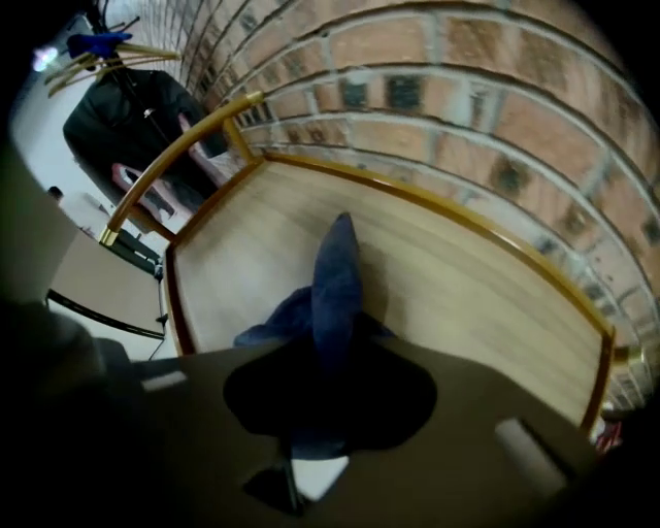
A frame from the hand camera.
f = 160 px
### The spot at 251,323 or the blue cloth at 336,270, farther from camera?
the spot at 251,323

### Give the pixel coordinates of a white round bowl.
white round bowl not visible

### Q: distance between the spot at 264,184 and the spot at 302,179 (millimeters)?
about 78 mm

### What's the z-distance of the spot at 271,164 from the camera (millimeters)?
about 268 mm

